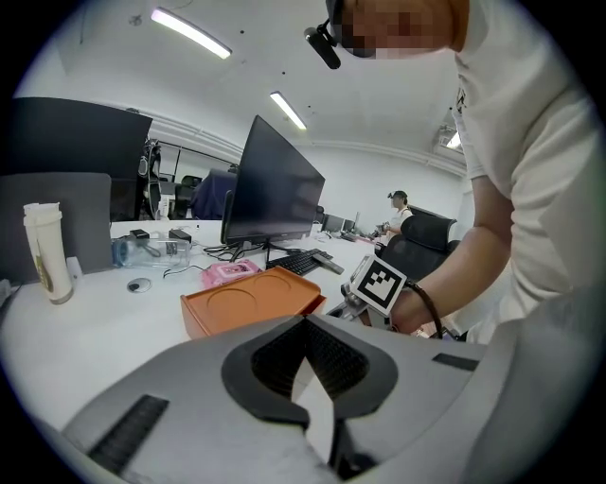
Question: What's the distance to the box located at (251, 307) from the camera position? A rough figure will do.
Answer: 225 millimeters

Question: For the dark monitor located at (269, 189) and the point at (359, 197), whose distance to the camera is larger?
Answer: the point at (359, 197)

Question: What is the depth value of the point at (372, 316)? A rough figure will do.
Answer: 172 millimeters

